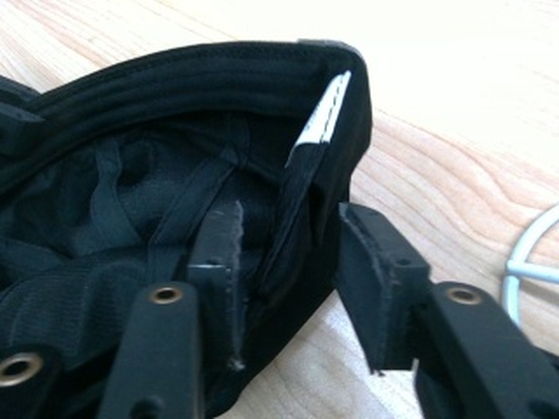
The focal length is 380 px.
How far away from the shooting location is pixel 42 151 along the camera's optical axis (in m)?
0.20

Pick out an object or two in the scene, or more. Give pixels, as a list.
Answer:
- white label [325, 112]

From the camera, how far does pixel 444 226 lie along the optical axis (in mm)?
176

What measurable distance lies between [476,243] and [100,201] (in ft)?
0.60

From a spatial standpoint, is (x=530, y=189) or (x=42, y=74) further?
(x=42, y=74)

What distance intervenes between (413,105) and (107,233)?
0.18 metres

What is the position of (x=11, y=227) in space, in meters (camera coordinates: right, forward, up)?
(-0.143, 0.193, -0.010)

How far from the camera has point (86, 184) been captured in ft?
0.66

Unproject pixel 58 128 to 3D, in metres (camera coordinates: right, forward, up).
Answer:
(-0.118, 0.196, 0.043)

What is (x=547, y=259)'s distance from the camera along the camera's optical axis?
0.16 m

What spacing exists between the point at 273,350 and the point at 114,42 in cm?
24.6

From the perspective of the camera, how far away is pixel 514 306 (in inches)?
5.98

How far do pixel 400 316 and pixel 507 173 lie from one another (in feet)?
0.47

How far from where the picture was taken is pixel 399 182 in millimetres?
190

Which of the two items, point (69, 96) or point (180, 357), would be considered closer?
point (180, 357)

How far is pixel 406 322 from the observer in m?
0.08

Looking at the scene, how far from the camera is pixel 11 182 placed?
191 millimetres

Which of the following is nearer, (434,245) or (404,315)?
(404,315)
